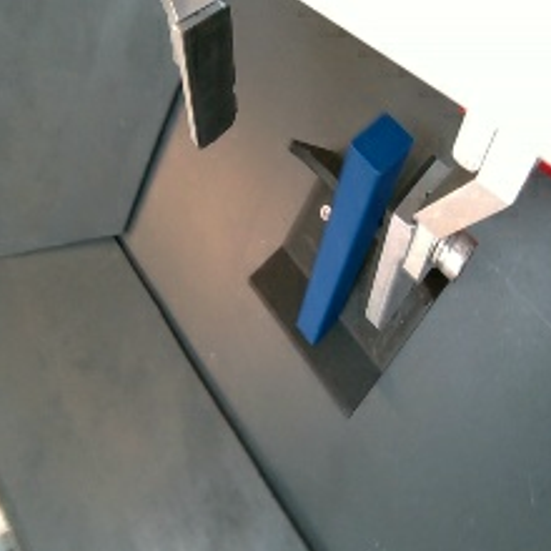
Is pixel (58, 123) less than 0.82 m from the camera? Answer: Yes
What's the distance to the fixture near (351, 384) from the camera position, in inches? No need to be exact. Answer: Looks like 12 in.
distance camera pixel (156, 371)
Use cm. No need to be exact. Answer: Looks like 42 cm.
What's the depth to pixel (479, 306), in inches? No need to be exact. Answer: About 11 in.
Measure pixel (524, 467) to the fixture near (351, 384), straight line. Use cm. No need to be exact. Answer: That's roughly 13 cm.
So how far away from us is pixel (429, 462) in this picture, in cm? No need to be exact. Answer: Depth: 31 cm.
